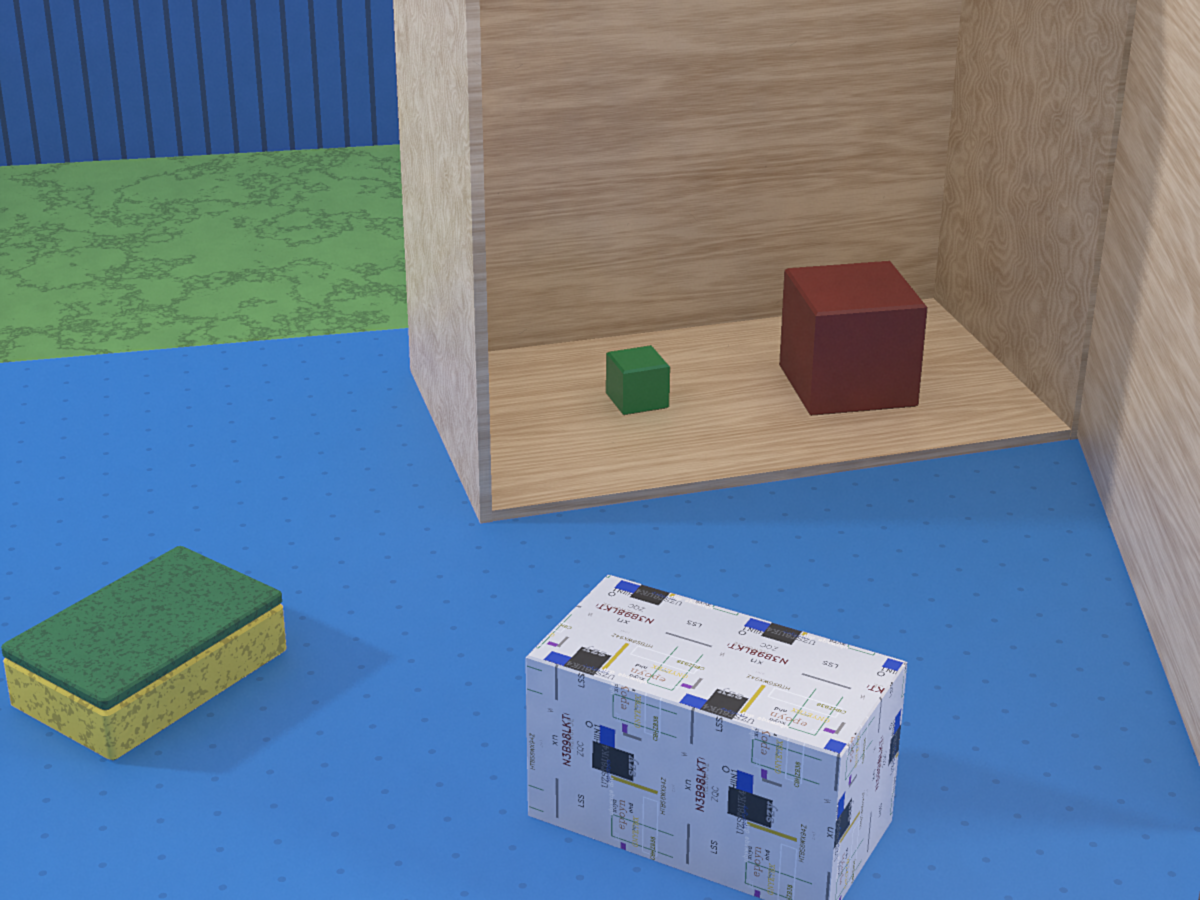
Estimate the camera's range to the block at (637, 380).
Answer: 40.9 in
Checking: how far is the sponge at (144, 650) from my camera right now?
Answer: 31.8 in
How wide does the block at (637, 380) measure?
Answer: 1.4 in
Give the depth of the box at (713, 741) relative to the camera.
Answer: 27.7 in
